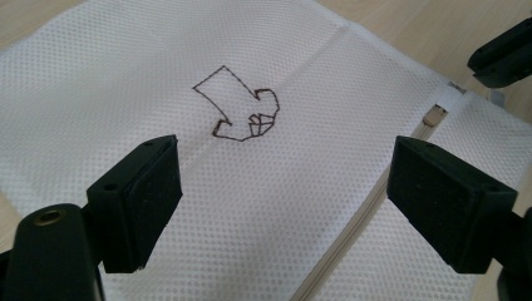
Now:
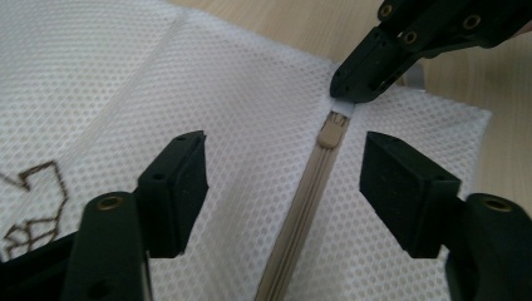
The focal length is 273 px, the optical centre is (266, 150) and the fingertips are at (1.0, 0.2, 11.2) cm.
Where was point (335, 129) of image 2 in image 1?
[437, 115]
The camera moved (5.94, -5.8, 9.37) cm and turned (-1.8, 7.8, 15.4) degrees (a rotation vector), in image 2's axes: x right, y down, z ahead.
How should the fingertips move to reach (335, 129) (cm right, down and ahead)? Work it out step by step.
In image 1: (437, 115)
Lens distortion: small
With the camera's turn undone = (437, 115) rotated by (1.8, -7.8, -15.4) degrees = (375, 72)
Shift in y = 72 - 129 = -57 px
Pixels from centre = 72 - 150 = -78 px
Depth = (focal length · move down - pixels from centre · move ahead) / shift = (273 · (-5.8) - (-78) · 9.37) / (-57) = (-1583.4 - (-730.86)) / (-57) = -852.54 / (-57) = 15.0 cm
Right of the camera = (x - centre x) · depth / focal length = (335 - 266) · 15.0 / 273 = 3.8 cm
Down from the camera = (y - centre y) · depth / focal length = (129 - 150) · 15.0 / 273 = -1.2 cm
Offset = (right, down, depth) - fingertips = (3.8, -1.2, 15.0) - (1.0, 0.2, 11.2) = (2.8, -1.4, 3.8) cm
Between the fingers? no
